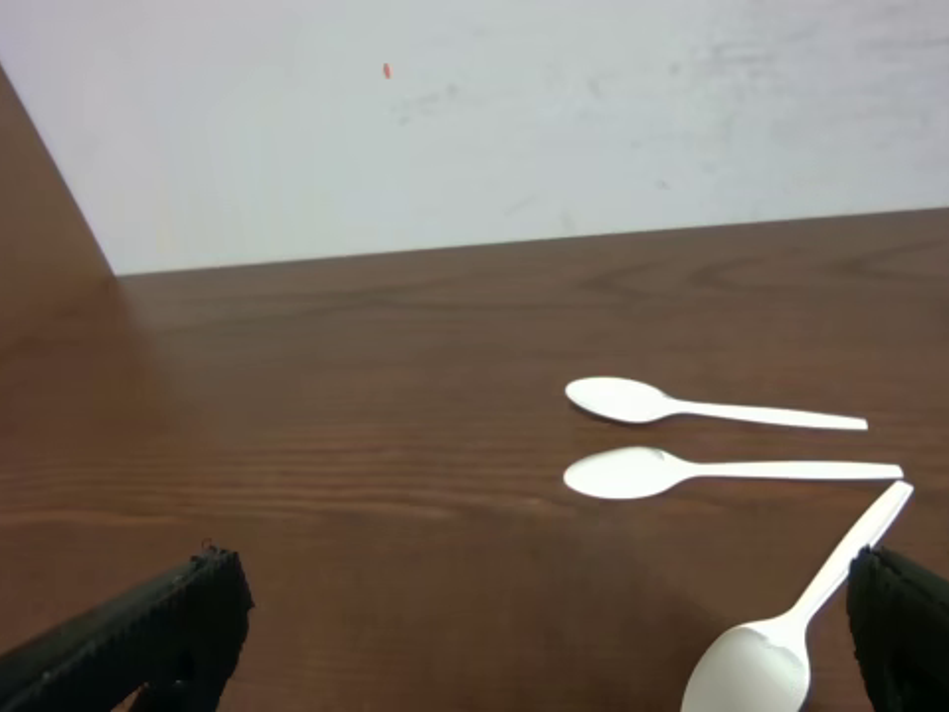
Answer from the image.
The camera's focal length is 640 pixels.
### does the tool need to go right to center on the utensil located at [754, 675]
Yes

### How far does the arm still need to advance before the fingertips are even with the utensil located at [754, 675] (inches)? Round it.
4 in

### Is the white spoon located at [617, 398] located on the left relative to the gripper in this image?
No

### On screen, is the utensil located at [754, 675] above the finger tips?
No

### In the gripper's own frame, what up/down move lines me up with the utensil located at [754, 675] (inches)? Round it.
Down by 6 in

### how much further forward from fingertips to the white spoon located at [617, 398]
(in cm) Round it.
26 cm

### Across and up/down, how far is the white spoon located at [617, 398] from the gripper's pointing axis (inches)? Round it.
Right by 2 in, down by 5 in

